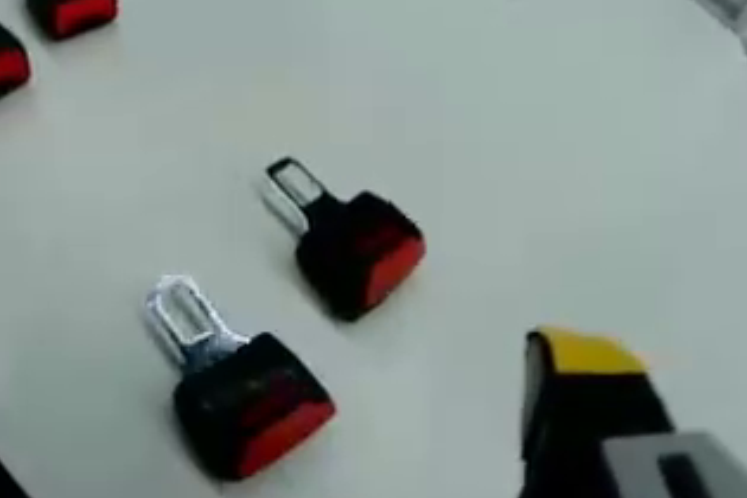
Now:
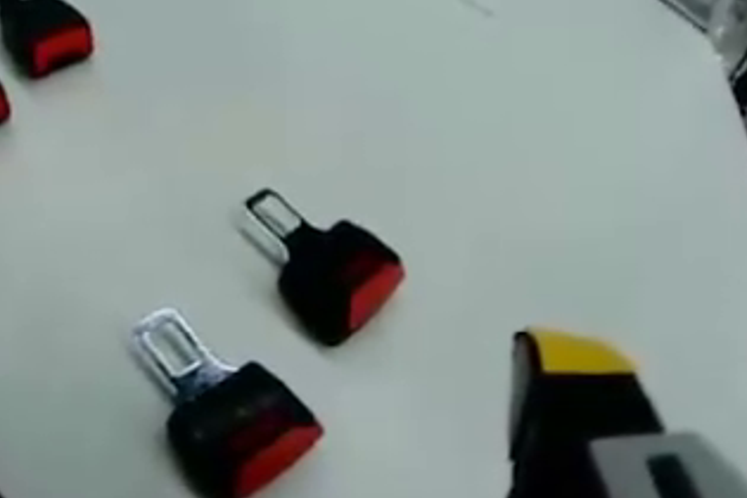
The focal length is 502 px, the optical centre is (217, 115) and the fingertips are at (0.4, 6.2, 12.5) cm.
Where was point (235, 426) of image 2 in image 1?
[246, 399]
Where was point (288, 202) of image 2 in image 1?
[309, 172]
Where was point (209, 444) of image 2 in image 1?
[217, 417]
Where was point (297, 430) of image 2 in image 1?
[308, 406]
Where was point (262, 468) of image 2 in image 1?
[269, 444]
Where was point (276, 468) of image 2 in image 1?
[284, 445]
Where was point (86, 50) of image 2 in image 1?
[110, 15]
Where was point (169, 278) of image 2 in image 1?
[185, 247]
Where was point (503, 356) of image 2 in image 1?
[517, 353]
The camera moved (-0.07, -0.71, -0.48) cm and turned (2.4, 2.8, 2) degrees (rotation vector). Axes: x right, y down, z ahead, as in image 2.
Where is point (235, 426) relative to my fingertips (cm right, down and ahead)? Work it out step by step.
Match in image 1: (246, 399)
Lens distortion: too large to triangulate
Depth by eye ≈ 16.8 cm
Right of the camera ≈ 0.7 cm
Down from the camera ≈ 12.1 cm
Offset = (right, down, depth) - fingertips = (0.7, 12.1, 16.8) - (0.4, 6.2, 12.5) = (0.3, 5.9, 4.3) cm
Is that point where the fingertips would close? no
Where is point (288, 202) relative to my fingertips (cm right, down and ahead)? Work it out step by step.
Match in image 1: (309, 172)
Lens distortion: too large to triangulate
Depth by eye ≈ 28.6 cm
Right of the camera ≈ 4.1 cm
Down from the camera ≈ 5.1 cm
Offset = (right, down, depth) - fingertips = (4.1, 5.1, 28.6) - (0.4, 6.2, 12.5) = (3.7, -1.1, 16.1) cm
Is that point where the fingertips would close? no
